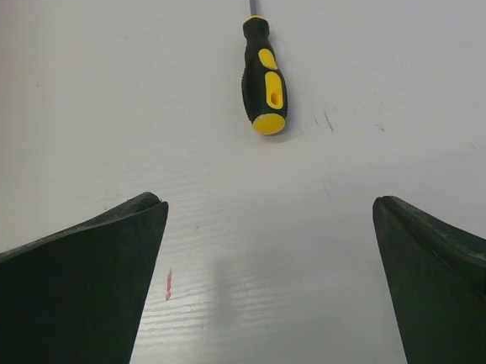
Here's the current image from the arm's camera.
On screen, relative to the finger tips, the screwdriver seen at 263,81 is higher.
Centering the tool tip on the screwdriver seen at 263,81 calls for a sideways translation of 0.4 centimetres to the left.
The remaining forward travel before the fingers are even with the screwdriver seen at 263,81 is 10.1 centimetres.
